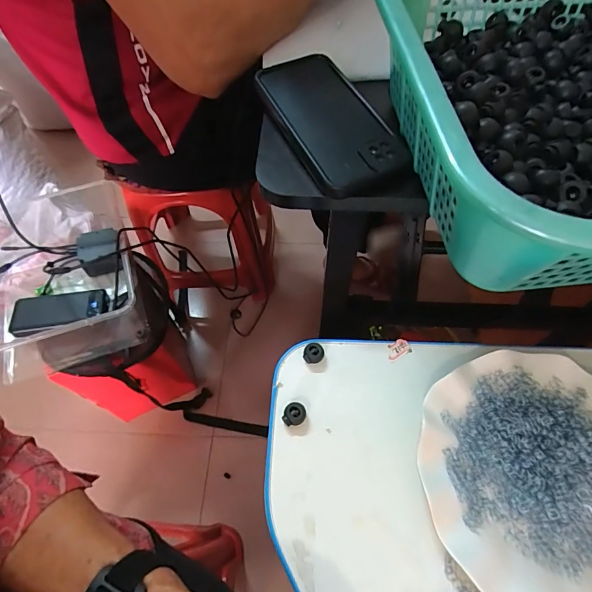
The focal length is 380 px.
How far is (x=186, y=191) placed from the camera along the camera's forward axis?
0.78 metres

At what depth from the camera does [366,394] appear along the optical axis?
1.064 ft

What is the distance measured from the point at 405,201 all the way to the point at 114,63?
18.42 inches

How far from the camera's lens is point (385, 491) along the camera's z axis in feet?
0.94

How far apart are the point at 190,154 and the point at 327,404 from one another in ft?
1.64

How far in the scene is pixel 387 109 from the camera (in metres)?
0.38

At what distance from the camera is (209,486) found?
0.87 meters

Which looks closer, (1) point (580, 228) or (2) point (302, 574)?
(1) point (580, 228)

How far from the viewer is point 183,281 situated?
103.4 centimetres

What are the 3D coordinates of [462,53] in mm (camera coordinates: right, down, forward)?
(136, -199, 312)

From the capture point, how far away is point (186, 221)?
4.280 feet

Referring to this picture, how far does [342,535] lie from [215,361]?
87.7 centimetres

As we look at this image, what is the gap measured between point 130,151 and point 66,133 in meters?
1.14

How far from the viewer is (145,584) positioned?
0.23m

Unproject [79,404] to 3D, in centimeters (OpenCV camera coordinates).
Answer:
(-52.0, 26.1, 91.3)

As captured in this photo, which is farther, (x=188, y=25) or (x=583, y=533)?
(x=188, y=25)

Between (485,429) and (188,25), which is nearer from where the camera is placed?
(485,429)

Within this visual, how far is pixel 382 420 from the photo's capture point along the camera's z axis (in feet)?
1.03

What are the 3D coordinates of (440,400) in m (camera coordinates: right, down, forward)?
(0.114, 0.082, 0.299)

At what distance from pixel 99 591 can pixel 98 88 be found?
0.61 m

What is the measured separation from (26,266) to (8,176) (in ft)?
0.99

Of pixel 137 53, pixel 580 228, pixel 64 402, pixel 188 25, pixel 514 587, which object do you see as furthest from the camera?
pixel 64 402

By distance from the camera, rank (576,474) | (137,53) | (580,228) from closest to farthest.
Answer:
1. (580,228)
2. (576,474)
3. (137,53)
